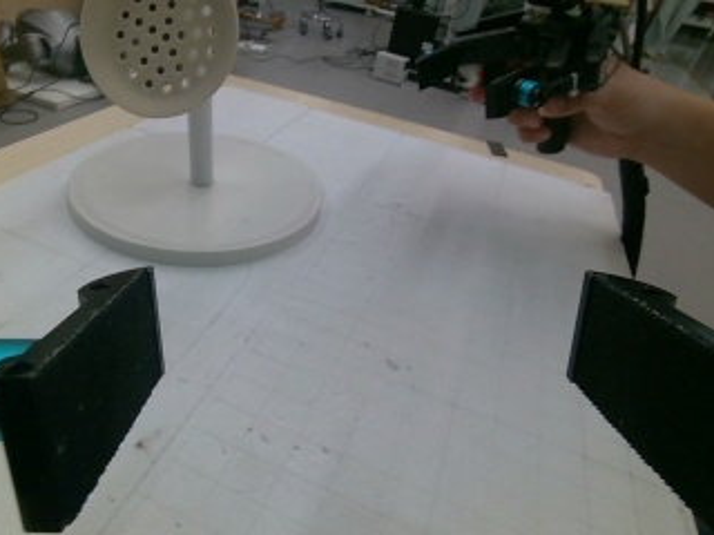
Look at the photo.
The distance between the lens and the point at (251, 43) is 325 cm.
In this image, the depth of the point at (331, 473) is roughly 23 cm.
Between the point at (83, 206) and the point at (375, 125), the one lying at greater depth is the point at (375, 125).
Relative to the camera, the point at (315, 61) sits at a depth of 317 cm.
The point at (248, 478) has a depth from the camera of 22 cm.
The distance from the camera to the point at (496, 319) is 35 cm.
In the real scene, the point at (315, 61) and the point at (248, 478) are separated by 329 cm, point to point.
